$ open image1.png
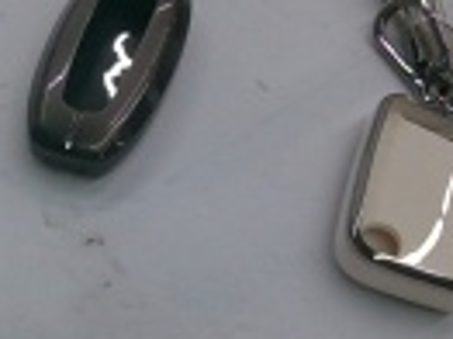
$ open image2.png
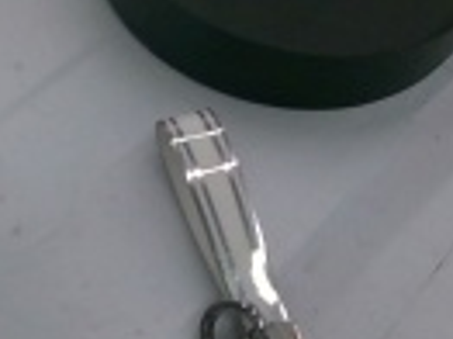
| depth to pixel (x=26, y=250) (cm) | 22.3 |
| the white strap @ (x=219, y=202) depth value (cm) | 22.7 |
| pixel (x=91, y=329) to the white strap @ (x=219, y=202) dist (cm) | 5.4 |
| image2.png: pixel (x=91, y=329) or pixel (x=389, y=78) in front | pixel (x=91, y=329) |
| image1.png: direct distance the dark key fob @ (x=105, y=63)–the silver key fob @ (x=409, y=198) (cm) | 9.9 |
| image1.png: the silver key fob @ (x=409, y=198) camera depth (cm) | 22.2 |
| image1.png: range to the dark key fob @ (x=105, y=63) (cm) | 23.2 |
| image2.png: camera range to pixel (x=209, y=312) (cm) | 21.3 |
